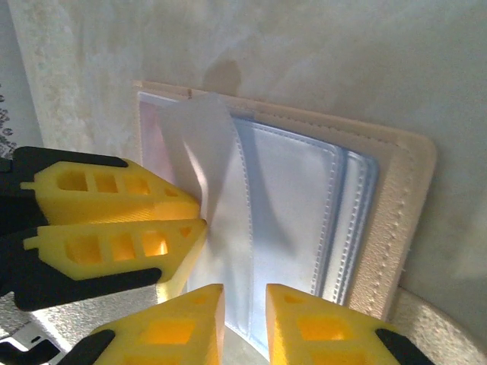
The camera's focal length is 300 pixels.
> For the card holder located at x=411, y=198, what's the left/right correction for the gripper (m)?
0.041 metres to the right
